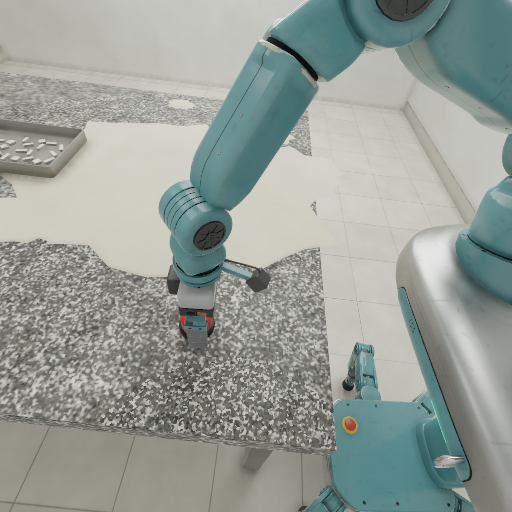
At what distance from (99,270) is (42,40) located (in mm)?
3641

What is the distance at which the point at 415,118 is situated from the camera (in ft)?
9.53

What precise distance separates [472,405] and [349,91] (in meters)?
3.42

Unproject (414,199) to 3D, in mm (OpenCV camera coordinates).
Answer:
(1138, -406, 2181)

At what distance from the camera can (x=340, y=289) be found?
1590 mm

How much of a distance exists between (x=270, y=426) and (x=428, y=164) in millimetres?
2695

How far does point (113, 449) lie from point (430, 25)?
133.4cm

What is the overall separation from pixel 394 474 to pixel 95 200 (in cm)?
109.7

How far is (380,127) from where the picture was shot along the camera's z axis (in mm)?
2906

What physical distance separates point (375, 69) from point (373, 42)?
3.32 metres

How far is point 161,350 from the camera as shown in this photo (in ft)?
1.76

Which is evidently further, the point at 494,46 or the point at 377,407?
the point at 377,407

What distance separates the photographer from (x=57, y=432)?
3.496 ft

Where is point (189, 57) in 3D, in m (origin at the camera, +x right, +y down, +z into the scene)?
(-0.656, -1.959, 2.998)

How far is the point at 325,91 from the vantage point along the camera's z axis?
3134 mm

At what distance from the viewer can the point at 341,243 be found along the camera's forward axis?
1817 millimetres

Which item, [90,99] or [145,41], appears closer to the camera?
[90,99]

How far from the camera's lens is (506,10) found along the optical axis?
26.6 centimetres

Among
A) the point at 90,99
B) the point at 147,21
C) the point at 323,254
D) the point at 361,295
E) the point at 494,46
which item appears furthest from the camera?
the point at 147,21

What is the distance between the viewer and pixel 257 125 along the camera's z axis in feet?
0.94

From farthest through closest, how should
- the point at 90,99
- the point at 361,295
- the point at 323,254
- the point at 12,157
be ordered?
the point at 323,254
the point at 361,295
the point at 90,99
the point at 12,157

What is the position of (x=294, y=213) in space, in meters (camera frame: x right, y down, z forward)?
(0.103, -0.113, 0.811)
